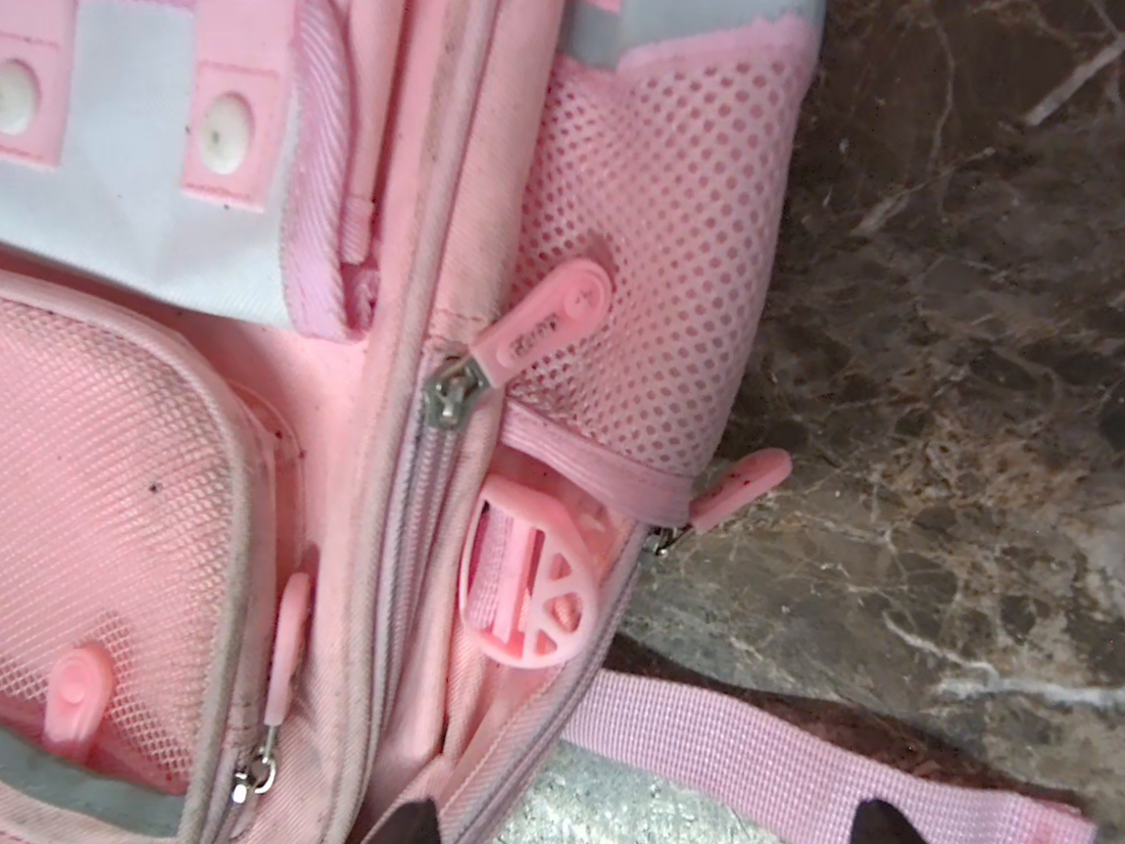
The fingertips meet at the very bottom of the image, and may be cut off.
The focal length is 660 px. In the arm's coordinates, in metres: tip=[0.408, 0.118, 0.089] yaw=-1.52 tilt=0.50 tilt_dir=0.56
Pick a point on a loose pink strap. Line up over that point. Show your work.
Loose pink strap: pixel (774, 769)
Where the gripper would land: (707, 666)
Error right in the image: about 0.017 m
Error up in the image: about -0.022 m
Image right, in the arm's axes = (cos(yaw), sin(yaw)) = (cos(-1.52), sin(-1.52)) = (0.051, -0.999)
Image up, in the arm's axes = (-sin(yaw), cos(yaw)) = (0.999, 0.051)
Move = error right * image right + error up * image up = 0.017 * (0.051, -0.999) + (-0.022) * (0.999, 0.051) = (-0.021, -0.018) m
Target = tip + move = (0.408, 0.118) + (-0.021, -0.018) = (0.387, 0.100) m
Length of the move = sqrt((-0.021)^2 + (-0.018)^2) = 0.028 m
Lined up to begin with (within 0.02 m)? 0.028 >= 0.02, so no
